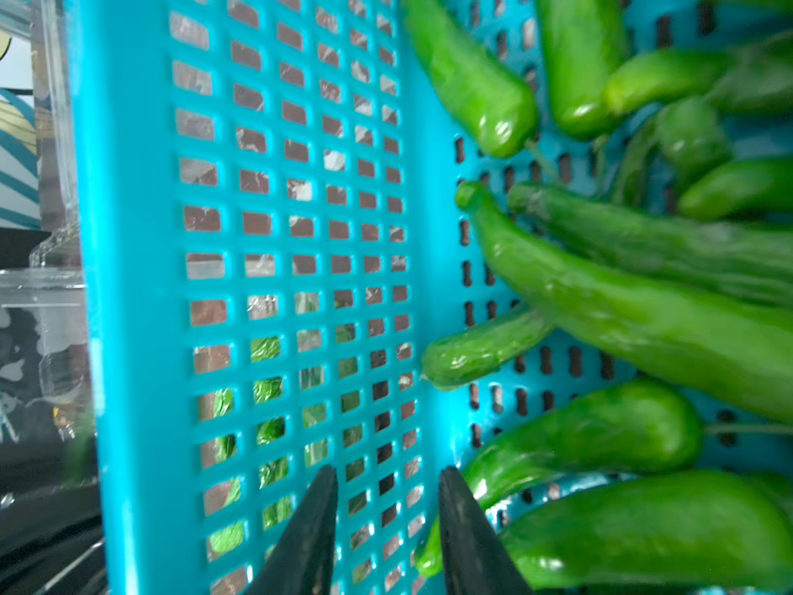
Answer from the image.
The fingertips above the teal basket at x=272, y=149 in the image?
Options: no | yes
no

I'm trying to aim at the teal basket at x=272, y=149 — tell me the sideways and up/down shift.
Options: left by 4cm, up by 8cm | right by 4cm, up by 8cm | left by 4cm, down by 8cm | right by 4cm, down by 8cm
left by 4cm, up by 8cm

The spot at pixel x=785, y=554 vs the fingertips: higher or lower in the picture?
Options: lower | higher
lower

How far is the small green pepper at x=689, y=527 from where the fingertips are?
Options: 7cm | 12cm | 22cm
7cm

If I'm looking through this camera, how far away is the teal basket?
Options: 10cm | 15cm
10cm

